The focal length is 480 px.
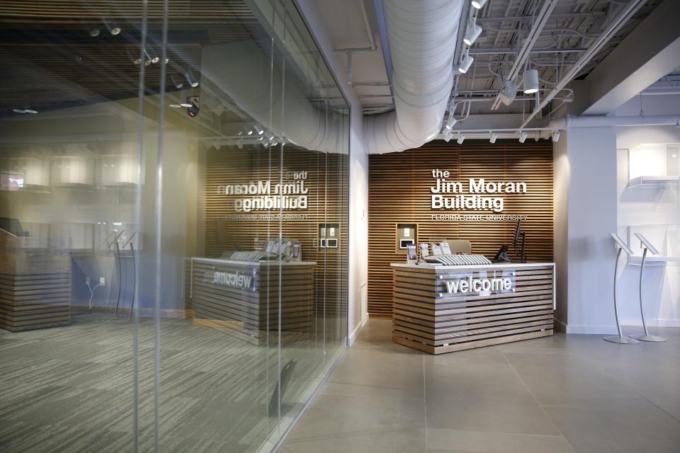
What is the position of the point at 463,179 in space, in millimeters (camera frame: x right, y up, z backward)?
(2500, 953, -9648)

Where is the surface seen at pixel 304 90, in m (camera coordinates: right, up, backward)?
(-0.32, 1.21, -4.26)

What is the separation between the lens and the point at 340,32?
17.7 feet

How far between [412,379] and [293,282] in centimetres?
212

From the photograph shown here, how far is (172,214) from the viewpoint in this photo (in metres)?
1.93

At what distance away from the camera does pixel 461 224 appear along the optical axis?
9.62 meters

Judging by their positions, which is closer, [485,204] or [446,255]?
[446,255]

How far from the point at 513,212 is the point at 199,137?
27.6 feet

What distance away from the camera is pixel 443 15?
3328mm

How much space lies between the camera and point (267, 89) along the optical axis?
10.3 feet

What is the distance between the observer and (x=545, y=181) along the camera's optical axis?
9.38m

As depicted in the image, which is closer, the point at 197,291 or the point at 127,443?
the point at 127,443

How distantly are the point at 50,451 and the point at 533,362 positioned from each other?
228 inches

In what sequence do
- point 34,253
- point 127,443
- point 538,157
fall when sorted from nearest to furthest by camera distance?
point 34,253 → point 127,443 → point 538,157

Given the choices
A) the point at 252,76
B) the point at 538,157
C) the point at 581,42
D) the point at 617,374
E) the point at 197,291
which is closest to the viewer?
the point at 197,291

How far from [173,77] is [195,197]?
52 cm

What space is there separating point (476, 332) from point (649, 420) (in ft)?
9.48

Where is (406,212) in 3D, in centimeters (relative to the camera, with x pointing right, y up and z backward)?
(137, 28, -976)

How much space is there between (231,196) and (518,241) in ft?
25.8

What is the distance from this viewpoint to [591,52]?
18.0 feet

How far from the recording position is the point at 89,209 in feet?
4.51

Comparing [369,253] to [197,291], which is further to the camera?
[369,253]

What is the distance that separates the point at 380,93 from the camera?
7.66 metres
